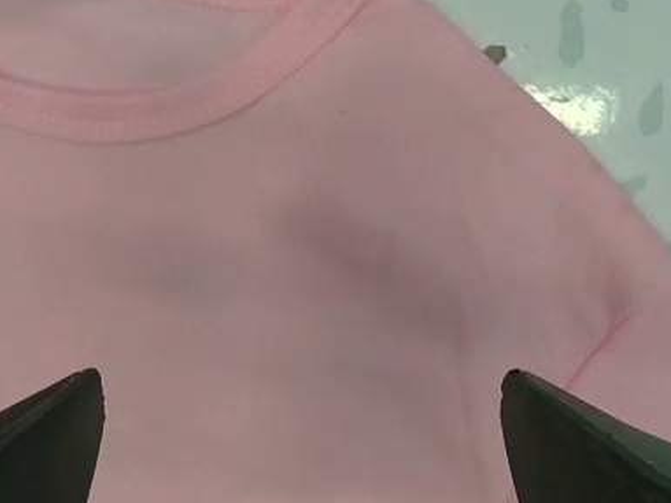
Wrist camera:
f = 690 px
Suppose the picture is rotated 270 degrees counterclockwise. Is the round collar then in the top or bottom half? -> top
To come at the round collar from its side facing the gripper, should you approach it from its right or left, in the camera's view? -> right
